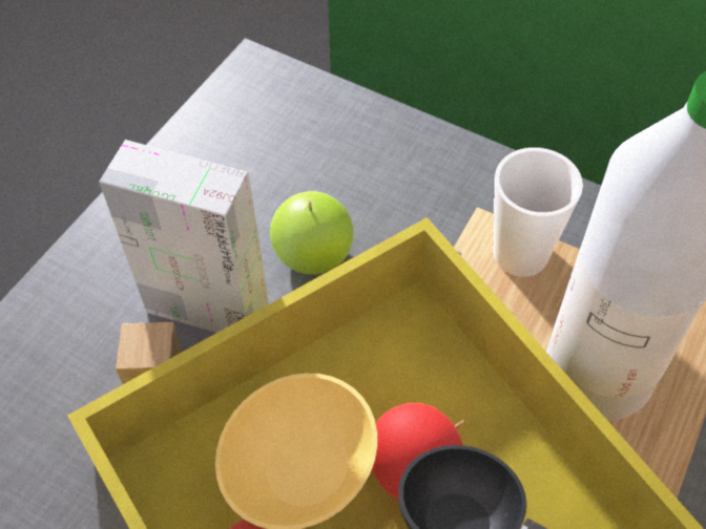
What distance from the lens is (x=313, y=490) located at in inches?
24.97

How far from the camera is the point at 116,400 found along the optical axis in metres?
0.647

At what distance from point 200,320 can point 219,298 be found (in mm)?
49

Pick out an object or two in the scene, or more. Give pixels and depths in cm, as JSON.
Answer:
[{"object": "box", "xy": [187, 235], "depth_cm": 65.3}, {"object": "bowl", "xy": [296, 451], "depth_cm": 65.4}, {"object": "bottle", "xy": [656, 246], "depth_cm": 53.1}, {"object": "cup", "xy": [534, 191], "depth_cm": 77.2}]

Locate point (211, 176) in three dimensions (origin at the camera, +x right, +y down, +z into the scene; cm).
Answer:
(-9.5, -5.9, 63.5)

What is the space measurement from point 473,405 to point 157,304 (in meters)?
0.262

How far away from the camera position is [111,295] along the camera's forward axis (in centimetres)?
78.3

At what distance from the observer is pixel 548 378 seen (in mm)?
661

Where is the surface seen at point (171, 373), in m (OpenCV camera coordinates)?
(-0.126, 0.076, 0.662)

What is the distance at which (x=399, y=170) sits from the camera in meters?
0.857

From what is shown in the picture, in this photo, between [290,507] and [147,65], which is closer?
[290,507]

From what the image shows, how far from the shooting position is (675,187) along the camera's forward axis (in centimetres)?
51.0

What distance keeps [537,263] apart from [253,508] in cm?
31.0

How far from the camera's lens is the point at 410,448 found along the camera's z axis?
24.76 inches

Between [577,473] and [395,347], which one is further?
[395,347]

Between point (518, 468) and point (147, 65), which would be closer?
point (518, 468)

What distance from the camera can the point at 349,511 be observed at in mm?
675

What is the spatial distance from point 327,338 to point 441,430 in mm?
152
